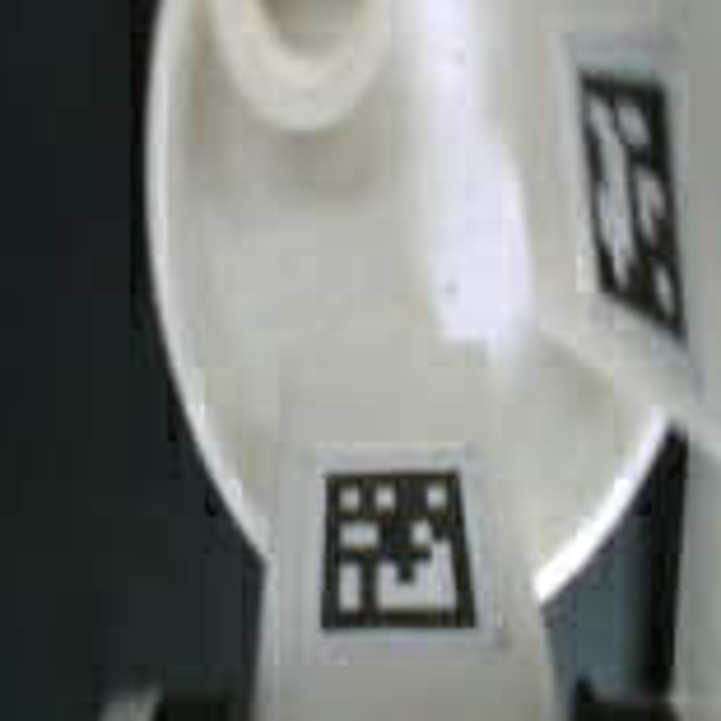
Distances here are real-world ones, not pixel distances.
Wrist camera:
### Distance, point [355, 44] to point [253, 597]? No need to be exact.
Approx. 8 centimetres.

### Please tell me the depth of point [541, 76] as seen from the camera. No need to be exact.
Approx. 14 centimetres.

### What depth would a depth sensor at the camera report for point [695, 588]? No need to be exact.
Approx. 16 centimetres.

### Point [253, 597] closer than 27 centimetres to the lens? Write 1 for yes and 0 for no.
1

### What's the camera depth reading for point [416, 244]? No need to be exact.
Approx. 16 centimetres.

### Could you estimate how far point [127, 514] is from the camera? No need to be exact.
Approx. 17 centimetres.

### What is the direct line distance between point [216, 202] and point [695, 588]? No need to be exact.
Approx. 11 centimetres.

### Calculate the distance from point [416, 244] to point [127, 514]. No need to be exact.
Approx. 8 centimetres.

